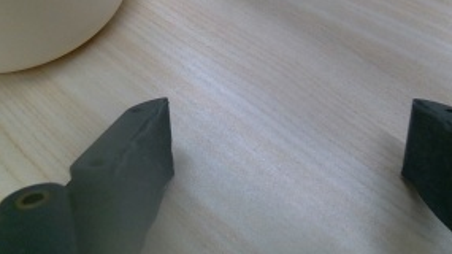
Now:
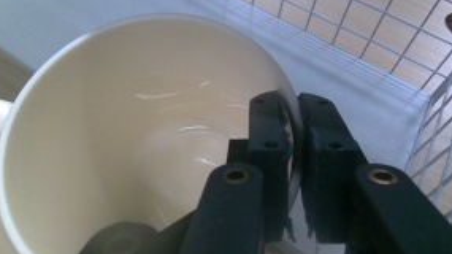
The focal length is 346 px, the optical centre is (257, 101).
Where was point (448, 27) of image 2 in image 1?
out of view
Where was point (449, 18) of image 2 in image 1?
out of view
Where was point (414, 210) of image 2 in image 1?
on the gripper
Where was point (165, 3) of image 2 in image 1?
out of view
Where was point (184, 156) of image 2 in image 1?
out of view
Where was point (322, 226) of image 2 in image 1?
on the gripper
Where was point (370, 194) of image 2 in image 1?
on the gripper
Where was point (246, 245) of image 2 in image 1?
on the gripper
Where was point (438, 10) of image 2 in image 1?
out of view
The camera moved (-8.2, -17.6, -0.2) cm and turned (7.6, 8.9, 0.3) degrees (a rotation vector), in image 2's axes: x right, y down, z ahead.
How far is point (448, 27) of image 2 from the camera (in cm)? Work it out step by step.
Match in image 1: out of view, so can't triangulate
Estimated depth ≈ 34.8 cm
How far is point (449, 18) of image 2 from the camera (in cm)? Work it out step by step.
Match in image 1: out of view, so can't triangulate
Estimated depth ≈ 35.7 cm
